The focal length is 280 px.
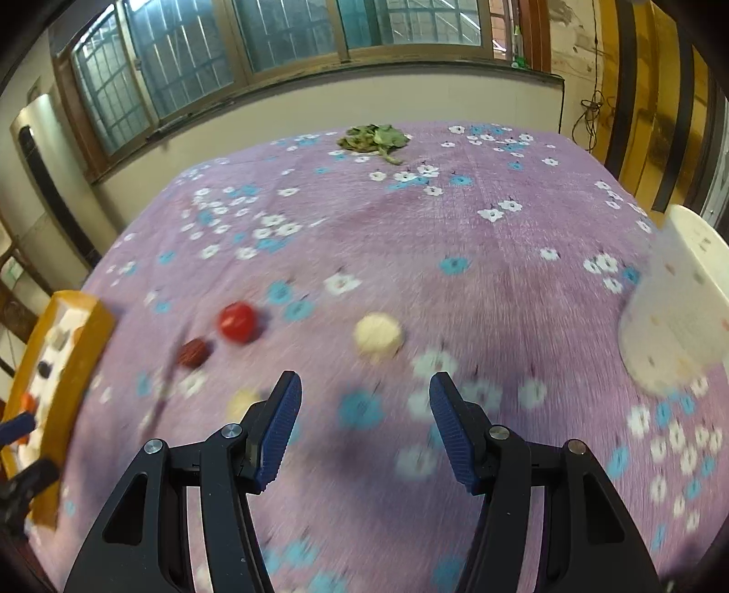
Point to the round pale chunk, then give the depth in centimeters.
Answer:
(378, 335), 16.5 centimeters

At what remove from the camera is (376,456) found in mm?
135

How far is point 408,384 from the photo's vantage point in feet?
0.520

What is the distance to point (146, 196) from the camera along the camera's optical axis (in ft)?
4.171

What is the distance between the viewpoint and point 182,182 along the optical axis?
47.4 centimetres

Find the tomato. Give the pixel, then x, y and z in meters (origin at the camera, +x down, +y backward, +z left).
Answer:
(237, 322), at (0.012, -0.180, 0.086)

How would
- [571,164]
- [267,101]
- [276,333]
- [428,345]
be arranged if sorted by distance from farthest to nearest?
[267,101] → [571,164] → [276,333] → [428,345]

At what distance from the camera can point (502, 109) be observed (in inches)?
32.58

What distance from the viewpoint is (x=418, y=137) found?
396 mm

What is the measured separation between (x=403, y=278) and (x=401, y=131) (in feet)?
1.136

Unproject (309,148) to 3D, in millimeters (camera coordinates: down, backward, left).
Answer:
(-272, -431, 93)

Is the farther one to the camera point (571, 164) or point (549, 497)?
point (571, 164)

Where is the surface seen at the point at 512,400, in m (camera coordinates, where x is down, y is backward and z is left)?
(0.056, -0.139, -0.087)

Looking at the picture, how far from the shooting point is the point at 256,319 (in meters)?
0.191

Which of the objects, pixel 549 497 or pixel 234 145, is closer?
pixel 549 497

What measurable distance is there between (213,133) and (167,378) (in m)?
1.324

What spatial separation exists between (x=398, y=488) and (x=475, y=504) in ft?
0.138

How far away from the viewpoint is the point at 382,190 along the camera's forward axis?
296 millimetres

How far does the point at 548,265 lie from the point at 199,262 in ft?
1.136

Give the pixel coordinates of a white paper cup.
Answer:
[679, 301]
